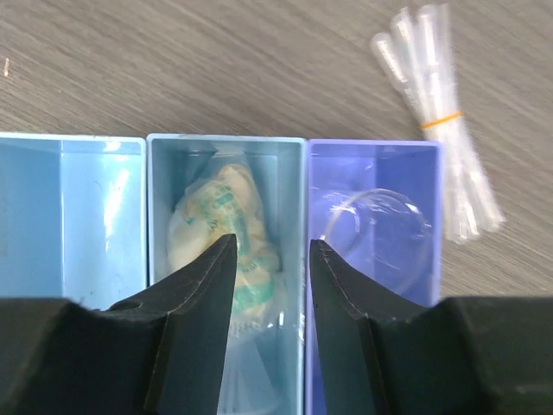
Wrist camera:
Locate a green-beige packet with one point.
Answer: (218, 222)
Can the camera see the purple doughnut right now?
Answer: no
